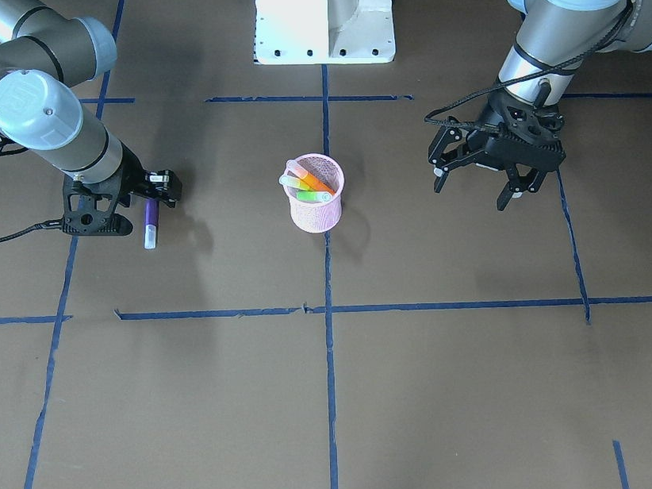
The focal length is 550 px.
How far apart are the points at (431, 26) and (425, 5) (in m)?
0.059
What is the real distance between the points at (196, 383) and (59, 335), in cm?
21.7
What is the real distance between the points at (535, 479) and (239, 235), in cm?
56.6
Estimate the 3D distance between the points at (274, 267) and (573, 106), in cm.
62.2
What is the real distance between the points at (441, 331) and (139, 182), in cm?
48.3
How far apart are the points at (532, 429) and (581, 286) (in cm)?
24.3
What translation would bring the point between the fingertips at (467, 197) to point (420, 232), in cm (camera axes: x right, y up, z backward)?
-5.0, -4.6, -14.0
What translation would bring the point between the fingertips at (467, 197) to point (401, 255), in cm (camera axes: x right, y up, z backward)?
-8.2, -8.2, -12.8
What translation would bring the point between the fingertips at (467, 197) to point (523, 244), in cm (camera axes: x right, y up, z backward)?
11.7, -6.5, -14.5
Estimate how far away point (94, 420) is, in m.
0.756
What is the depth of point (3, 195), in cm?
88.4
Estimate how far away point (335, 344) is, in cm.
81.5
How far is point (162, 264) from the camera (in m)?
0.855
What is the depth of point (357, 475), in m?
0.743
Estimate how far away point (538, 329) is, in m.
0.838
